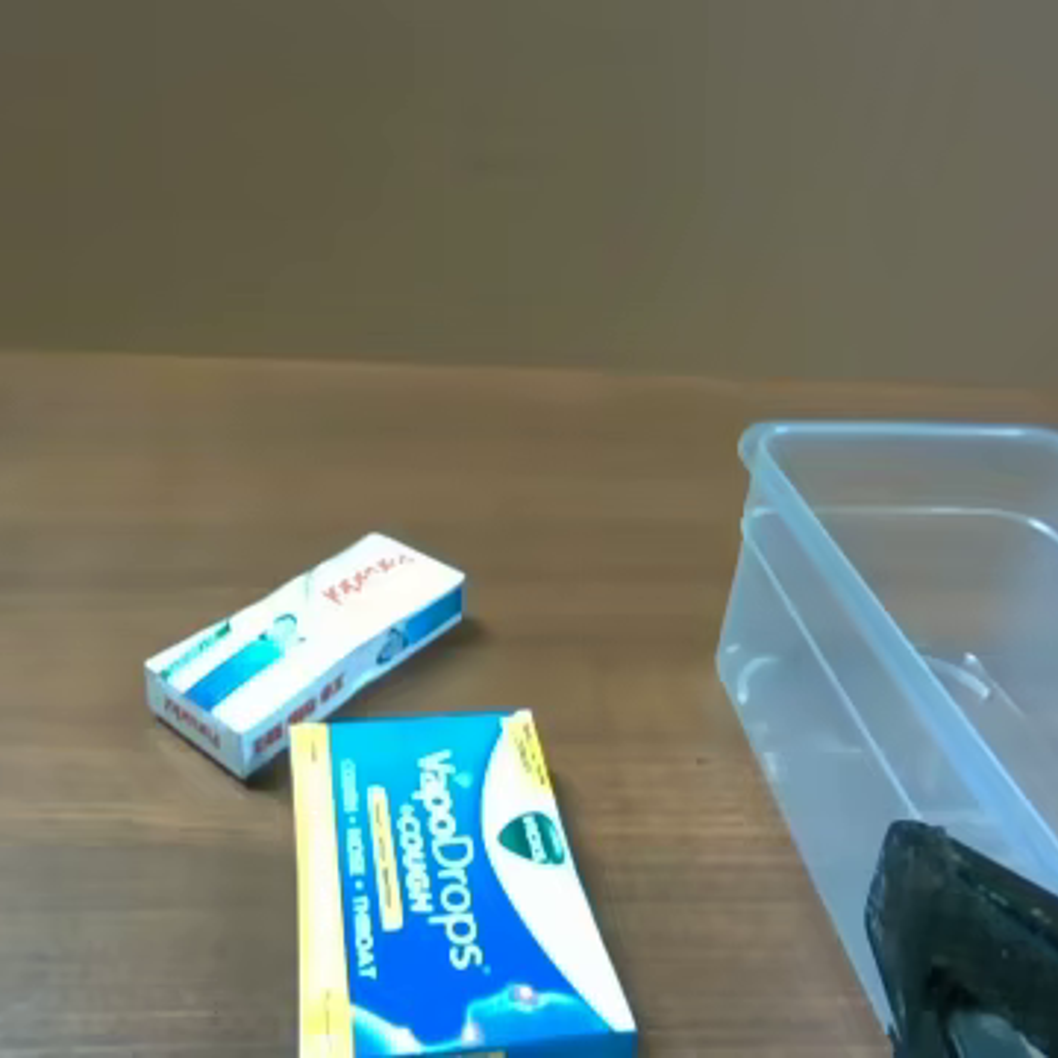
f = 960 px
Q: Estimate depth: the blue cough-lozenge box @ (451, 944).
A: 0.241 metres
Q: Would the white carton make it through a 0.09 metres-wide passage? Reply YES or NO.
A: YES
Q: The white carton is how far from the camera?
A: 0.323 metres
